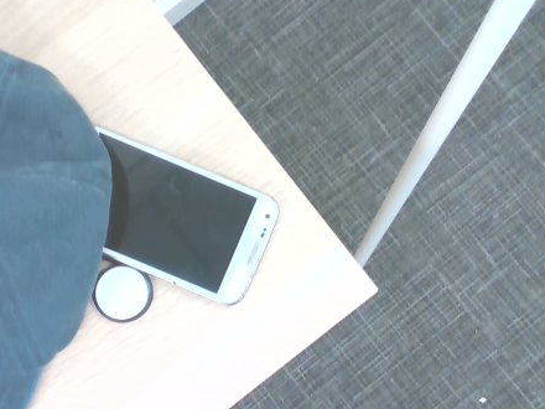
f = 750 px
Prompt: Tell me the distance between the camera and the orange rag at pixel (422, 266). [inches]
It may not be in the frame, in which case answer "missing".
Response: missing

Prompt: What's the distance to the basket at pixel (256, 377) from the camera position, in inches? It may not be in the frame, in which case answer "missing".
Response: missing

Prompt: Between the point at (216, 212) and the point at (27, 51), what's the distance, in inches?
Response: 7.1

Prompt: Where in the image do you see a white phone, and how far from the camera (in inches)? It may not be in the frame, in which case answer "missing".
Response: (182, 212), 21.1 inches

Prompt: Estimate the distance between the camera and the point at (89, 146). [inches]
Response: 20.7

